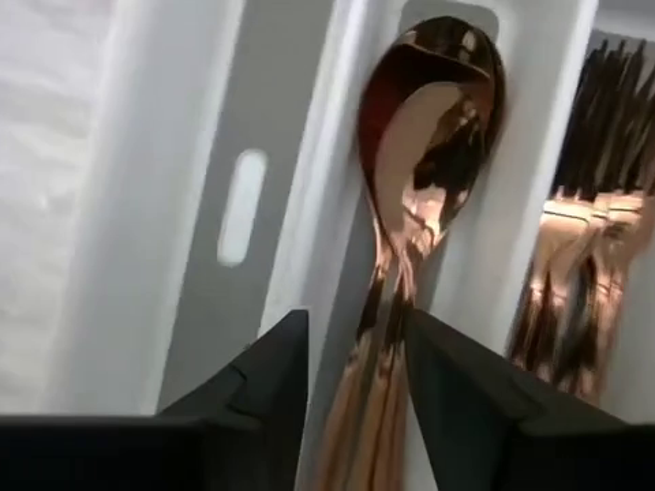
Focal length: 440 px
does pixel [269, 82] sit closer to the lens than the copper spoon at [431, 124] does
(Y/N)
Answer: N.
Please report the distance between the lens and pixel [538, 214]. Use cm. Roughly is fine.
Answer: 12 cm.
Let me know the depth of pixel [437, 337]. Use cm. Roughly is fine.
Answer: The depth is 9 cm.
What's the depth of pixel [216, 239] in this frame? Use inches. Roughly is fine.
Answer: I'd say 6 in.
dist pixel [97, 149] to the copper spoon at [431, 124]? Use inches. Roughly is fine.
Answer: Somewhere around 4 in.
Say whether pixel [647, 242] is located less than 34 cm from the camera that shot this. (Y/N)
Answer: Y.
